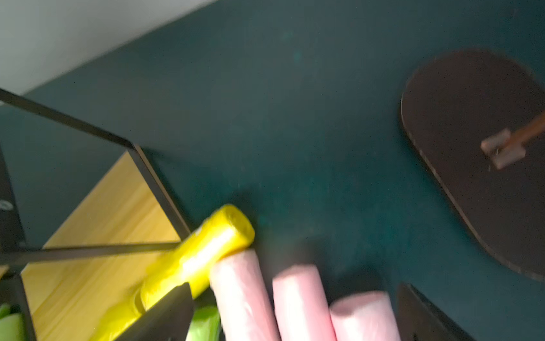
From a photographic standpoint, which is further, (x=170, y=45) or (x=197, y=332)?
(x=170, y=45)

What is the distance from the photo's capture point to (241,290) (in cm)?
23.0

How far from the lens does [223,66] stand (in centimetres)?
36.4

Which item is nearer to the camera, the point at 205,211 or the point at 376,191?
the point at 376,191

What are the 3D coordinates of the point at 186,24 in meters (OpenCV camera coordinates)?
(-0.160, -0.255, 0.426)

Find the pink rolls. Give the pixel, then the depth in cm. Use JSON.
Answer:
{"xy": [242, 304], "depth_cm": 22.7}

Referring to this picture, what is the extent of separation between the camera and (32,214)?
1.437ft

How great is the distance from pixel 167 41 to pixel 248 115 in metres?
0.248

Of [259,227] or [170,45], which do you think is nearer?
[259,227]

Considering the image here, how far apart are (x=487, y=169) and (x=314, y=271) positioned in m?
0.187

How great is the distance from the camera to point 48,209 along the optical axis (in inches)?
16.75

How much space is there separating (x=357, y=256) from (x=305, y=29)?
0.303 m

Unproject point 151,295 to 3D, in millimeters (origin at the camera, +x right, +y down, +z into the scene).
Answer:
(-137, 134, 257)

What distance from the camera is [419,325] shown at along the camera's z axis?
7.3cm

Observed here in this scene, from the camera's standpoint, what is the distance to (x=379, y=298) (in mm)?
176

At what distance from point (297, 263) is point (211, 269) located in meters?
0.097

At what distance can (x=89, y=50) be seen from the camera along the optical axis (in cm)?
53.1

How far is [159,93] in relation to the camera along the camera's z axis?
1.316 ft
